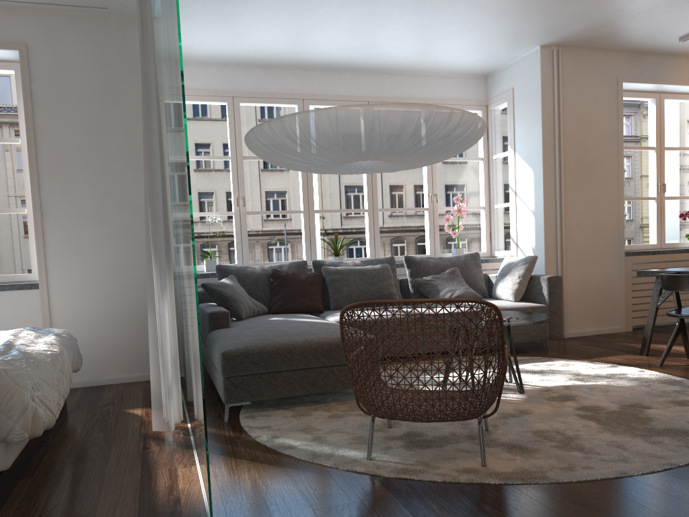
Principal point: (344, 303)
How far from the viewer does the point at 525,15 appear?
16.0ft

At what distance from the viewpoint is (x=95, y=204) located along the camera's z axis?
4.51m

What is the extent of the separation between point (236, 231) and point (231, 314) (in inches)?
53.1

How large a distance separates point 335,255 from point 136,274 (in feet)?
6.57

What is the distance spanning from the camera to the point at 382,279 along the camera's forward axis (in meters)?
5.39

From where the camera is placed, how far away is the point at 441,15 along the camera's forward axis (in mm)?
4766

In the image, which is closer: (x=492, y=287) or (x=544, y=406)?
(x=544, y=406)

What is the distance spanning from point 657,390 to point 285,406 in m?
2.24

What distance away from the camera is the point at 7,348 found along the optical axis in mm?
2687

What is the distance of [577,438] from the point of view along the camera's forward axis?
276 centimetres

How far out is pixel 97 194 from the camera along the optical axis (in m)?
4.51

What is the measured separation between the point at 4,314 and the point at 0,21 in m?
2.10

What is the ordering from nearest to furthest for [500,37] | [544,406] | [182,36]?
[544,406]
[182,36]
[500,37]

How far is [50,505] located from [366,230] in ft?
116

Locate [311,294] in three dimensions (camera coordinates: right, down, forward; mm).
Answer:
(-288, -76, 5139)

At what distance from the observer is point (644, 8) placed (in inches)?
190

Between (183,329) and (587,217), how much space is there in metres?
4.34

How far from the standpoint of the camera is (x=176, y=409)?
3172 mm

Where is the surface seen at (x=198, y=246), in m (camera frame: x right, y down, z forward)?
(-14.78, -5.78, 60.10)

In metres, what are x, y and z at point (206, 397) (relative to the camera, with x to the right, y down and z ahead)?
(-0.92, 0.63, 3.99)

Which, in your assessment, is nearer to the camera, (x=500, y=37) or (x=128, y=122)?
(x=128, y=122)

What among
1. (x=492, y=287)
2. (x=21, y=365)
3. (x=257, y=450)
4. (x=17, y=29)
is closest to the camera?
(x=21, y=365)
